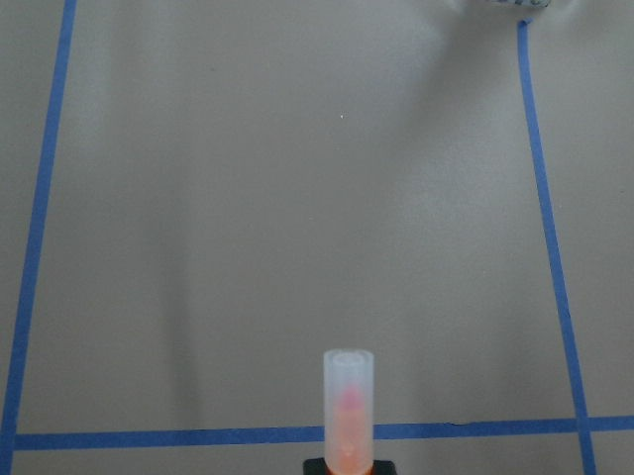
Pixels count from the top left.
1. Guess how far the spot at pixel (307, 307) is from the lens. I need it in inches.
approx. 13.5 inches
2. Need depth of the spot at pixel (147, 455) from the camera. I need it in inches.
approx. 12.0 inches
3. depth from camera for the spot at pixel (240, 455)
I need it in inches.
approx. 12.3 inches
4. Range to the spot at pixel (145, 360), in inches?
approx. 12.7 inches
5. Compute the depth of the spot at pixel (192, 402) in camera coordinates. I need it in inches.
approx. 12.5 inches
6. Next: the spot at pixel (367, 409) or the spot at pixel (155, 302), which is closer to the camera?
the spot at pixel (367, 409)
